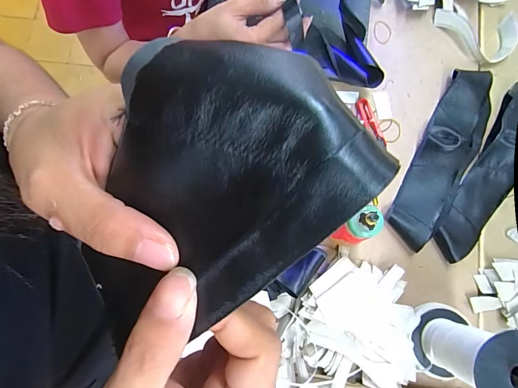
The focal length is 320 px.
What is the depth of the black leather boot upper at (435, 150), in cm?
56.9
